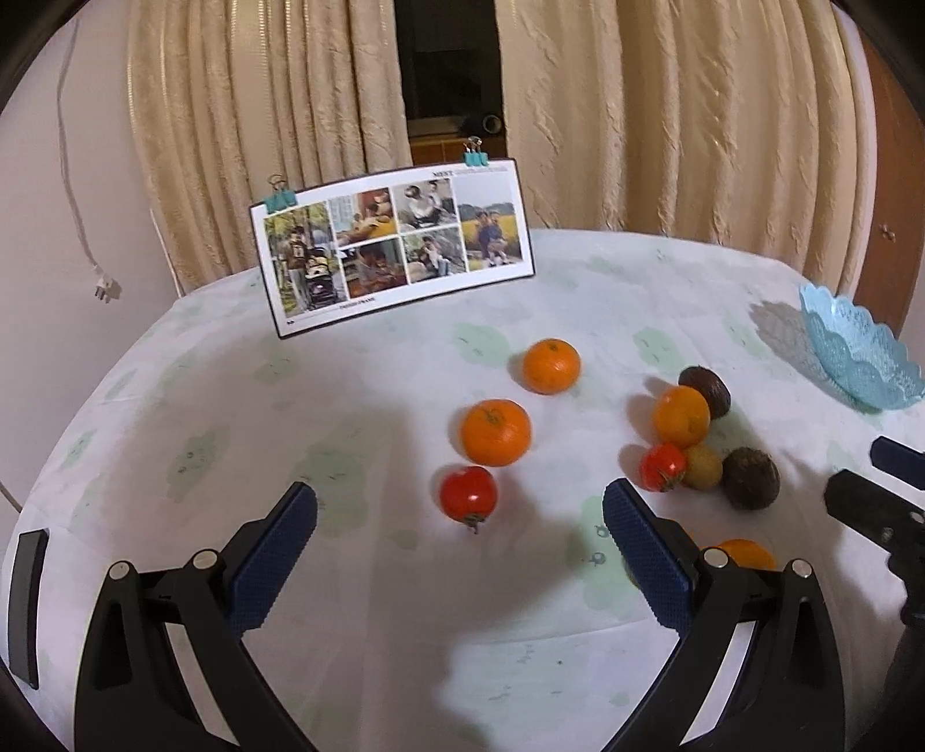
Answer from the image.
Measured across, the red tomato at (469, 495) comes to 29 millimetres.
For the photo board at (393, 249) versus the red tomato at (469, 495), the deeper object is the photo board.
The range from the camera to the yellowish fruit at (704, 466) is 157 millimetres.
